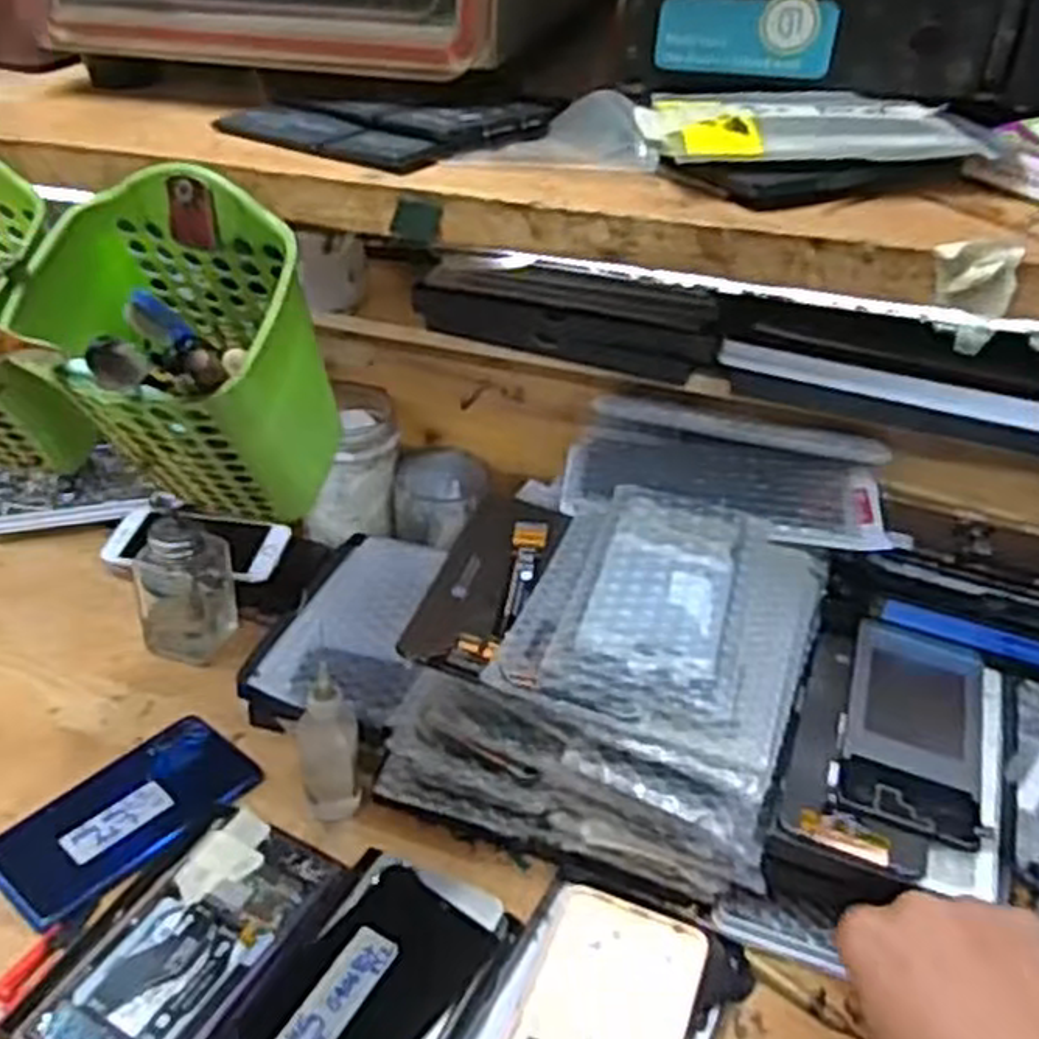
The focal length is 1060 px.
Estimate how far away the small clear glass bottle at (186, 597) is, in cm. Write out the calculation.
Endpoints: (176, 512), (194, 665)
Real span ≈ 10.7 cm
Span in pixels = sqrt((194 - 176)^2 + (665 - 512)^2) = 154 px
Distance = focal length * real span / span in pixels = 1060 * 10.7 / 154 = 73.6 cm
